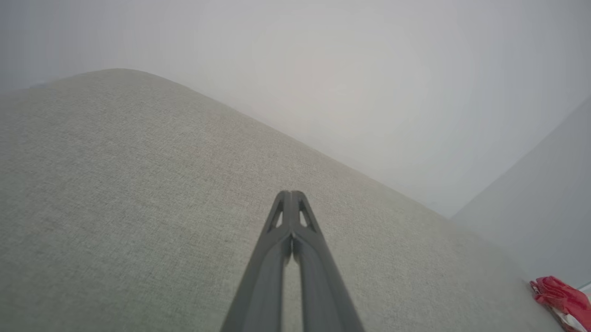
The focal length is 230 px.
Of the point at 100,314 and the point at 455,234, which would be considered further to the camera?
the point at 455,234

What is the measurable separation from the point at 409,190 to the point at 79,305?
796 millimetres

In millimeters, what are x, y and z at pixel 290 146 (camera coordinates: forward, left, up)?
(424, 9, 21)

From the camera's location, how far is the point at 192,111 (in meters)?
0.377

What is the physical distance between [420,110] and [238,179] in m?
0.552

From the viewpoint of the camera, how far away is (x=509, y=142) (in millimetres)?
645

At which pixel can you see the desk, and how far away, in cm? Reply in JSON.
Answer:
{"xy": [138, 193], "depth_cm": 20.9}

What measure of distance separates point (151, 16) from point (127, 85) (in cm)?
29.1

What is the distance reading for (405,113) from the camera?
24.42 inches

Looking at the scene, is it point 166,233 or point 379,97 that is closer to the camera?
point 166,233

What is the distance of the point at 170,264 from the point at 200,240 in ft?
0.100

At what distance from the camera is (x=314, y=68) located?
22.66 inches

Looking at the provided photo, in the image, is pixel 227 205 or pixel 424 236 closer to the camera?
pixel 227 205

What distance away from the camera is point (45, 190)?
0.175m

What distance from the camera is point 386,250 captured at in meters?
0.301

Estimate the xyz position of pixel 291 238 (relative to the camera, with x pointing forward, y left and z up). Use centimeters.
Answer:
(7.8, 0.1, -2.8)

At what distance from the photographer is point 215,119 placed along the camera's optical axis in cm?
38.7

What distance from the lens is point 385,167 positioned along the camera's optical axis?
2.314 feet
